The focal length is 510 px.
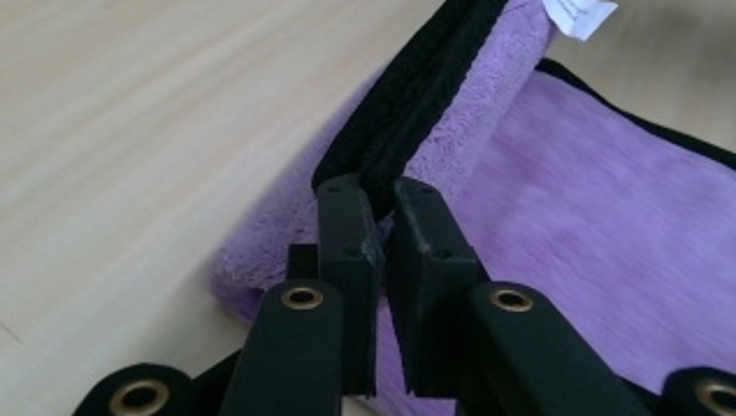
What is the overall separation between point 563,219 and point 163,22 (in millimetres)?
203

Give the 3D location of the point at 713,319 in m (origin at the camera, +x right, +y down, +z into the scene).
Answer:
(0.133, 0.043, 0.207)

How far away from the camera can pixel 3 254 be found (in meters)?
0.158

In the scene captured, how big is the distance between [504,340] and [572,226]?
163mm

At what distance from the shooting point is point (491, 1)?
169 mm

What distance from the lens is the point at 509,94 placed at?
0.565ft

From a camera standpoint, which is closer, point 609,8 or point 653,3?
point 609,8

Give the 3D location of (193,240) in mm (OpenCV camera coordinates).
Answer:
(-63, 12, 178)

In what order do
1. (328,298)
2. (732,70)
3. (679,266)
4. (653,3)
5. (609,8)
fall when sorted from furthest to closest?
(653,3) > (732,70) > (679,266) > (609,8) > (328,298)

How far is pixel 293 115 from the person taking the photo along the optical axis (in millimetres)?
220

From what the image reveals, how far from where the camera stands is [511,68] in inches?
6.69

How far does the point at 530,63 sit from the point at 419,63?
0.051 meters

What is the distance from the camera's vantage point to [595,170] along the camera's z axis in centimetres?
23.4

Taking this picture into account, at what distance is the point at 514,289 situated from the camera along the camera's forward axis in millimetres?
77

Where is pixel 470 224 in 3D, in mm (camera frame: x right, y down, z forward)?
(40, 6, 204)

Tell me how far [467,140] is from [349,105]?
0.089 m

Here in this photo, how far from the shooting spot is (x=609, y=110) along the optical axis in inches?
10.19

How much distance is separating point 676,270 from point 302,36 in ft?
0.645

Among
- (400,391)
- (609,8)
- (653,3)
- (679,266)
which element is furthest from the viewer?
(653,3)

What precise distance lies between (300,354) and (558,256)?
0.166m

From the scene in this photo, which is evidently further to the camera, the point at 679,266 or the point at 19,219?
the point at 679,266

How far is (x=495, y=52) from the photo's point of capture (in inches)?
6.51

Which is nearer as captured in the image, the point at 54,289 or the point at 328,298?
the point at 328,298
